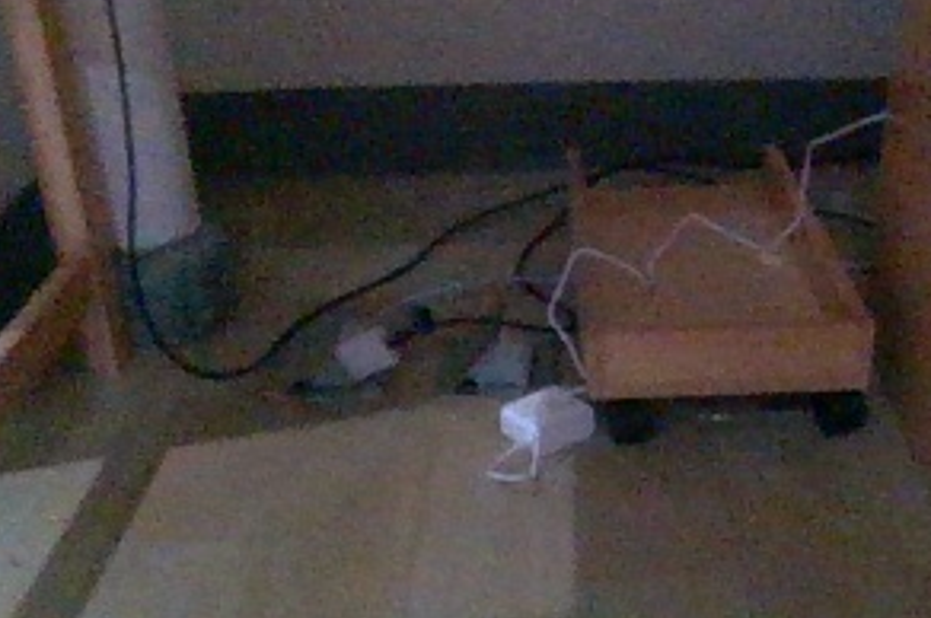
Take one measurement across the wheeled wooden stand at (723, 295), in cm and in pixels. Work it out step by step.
Actual span ≈ 26.8 cm
Edges: (575, 301), (855, 291)
Span in pixels = sqrt((855 - 575)^2 + (301 - 291)^2) = 280 px
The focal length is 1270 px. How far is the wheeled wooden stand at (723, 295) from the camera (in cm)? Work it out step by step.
Depth = focal length * actual span / span in pixels = 1270 * 26.8 / 280 = 121.6 cm
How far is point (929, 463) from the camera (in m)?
1.029
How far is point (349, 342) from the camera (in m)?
1.262
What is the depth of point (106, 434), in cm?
114.5
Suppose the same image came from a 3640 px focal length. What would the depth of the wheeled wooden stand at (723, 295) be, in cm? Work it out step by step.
Depth = focal length * actual span / span in pixels = 3640 * 26.8 / 280 = 348.4 cm
